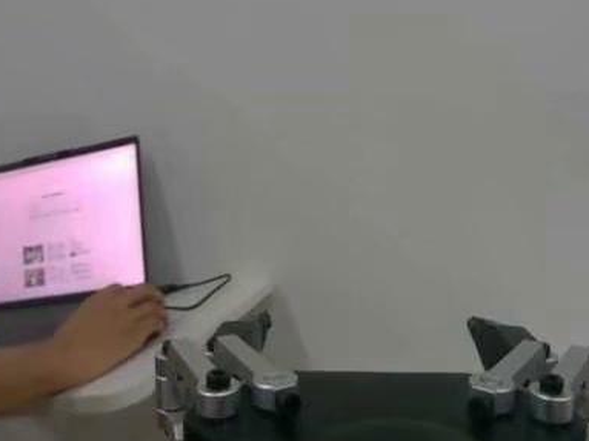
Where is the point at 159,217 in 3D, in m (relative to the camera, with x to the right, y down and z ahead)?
(-0.219, -0.006, 0.861)

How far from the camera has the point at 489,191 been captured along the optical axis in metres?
0.665

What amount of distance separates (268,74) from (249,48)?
0.049 metres

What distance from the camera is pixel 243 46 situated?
76.8 centimetres

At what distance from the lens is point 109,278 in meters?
0.825

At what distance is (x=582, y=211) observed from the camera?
24.59 inches

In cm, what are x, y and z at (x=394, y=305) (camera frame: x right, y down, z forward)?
(14.7, 12.3, 73.5)

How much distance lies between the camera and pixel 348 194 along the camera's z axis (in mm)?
739

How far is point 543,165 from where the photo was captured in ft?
2.083

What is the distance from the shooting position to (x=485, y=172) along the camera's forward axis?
0.664m

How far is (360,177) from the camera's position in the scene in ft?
2.390

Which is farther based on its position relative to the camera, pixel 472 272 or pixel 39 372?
pixel 472 272

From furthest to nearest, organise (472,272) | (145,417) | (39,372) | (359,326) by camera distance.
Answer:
(145,417)
(359,326)
(472,272)
(39,372)

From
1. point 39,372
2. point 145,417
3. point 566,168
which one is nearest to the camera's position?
point 39,372

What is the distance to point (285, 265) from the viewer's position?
0.790m

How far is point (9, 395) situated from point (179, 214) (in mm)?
409

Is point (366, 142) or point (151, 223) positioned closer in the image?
point (366, 142)

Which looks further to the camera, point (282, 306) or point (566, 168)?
point (282, 306)

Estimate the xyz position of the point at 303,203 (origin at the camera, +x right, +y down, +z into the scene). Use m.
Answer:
(0.016, -0.026, 0.766)

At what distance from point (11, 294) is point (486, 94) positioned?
0.823m

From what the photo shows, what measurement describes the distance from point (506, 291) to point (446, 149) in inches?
8.32

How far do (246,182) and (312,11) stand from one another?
0.887ft

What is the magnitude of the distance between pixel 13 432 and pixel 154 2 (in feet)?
2.780
